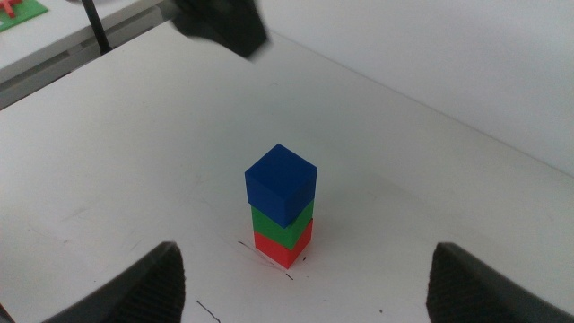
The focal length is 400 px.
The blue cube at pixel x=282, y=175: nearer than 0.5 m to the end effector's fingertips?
yes
